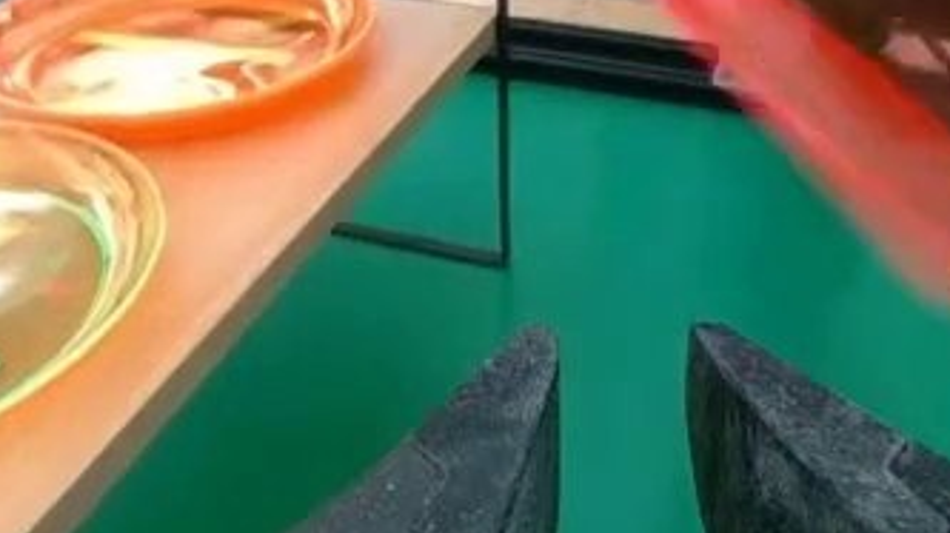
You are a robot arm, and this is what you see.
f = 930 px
Query: The amber plate at [141, 49] is how far from the camera? No need to be exact.
Result: About 371mm
Query: Need the left-right offset of the amber plate at [141, 49] wrt the fingertips. No need to be exact.
Result: Left: 174mm
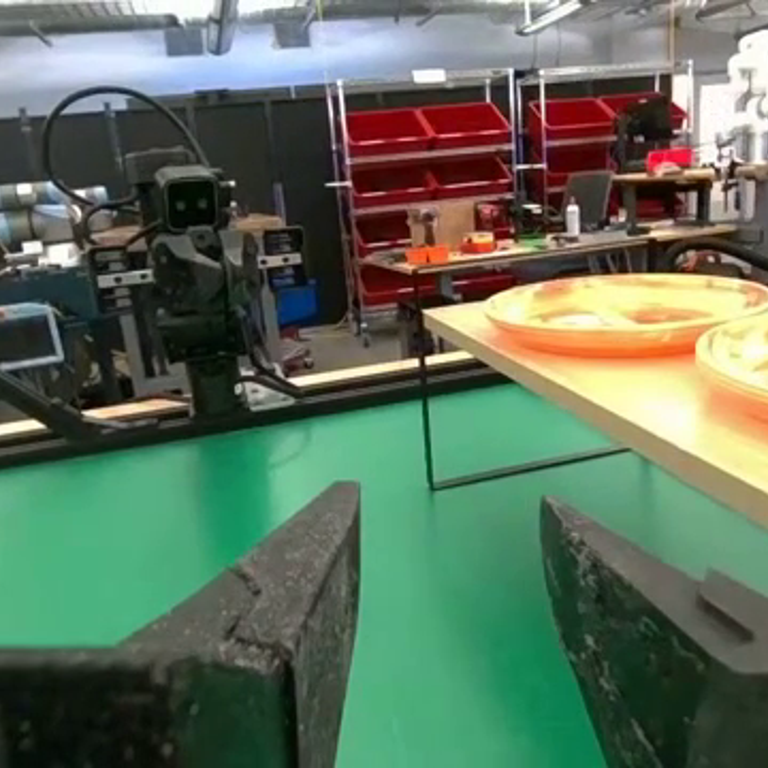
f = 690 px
Query: The orange-pink plate at [677, 301] is how far from the camera? No need to be exact.
Result: About 399mm
Query: Need the left-right offset of the orange-pink plate at [677, 301] wrt the fingertips. No need to be exact.
Result: Right: 165mm
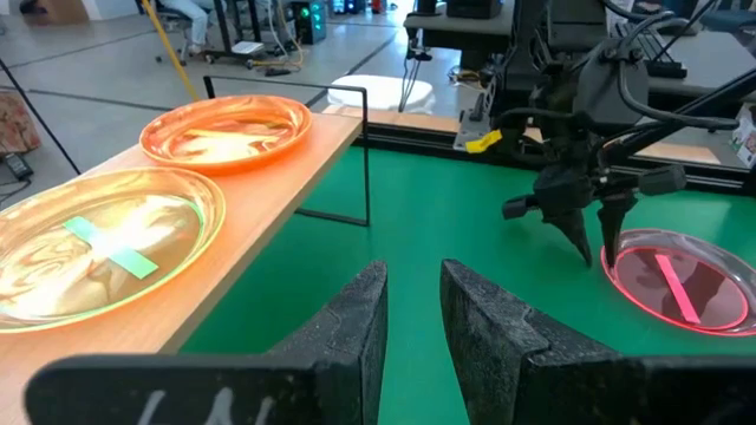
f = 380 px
Query: The amber plate at [109, 234] is how far from the camera? No need to be exact.
Result: About 262mm
Query: Need the left-right offset of the amber plate at [109, 234] wrt the fingertips. No need to be exact.
Result: Left: 199mm
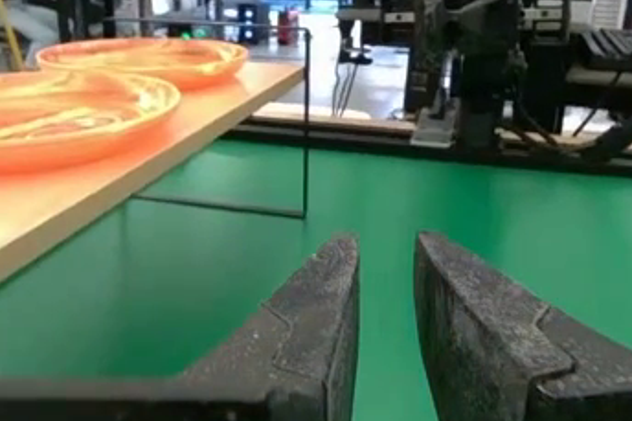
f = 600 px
Query: The orange-pink plate at [43, 120] is how far from the camera? No need to be exact.
Result: About 336mm
Query: Need the left-right offset of the orange-pink plate at [43, 120] wrt the fingertips. No need to be exact.
Result: Left: 177mm
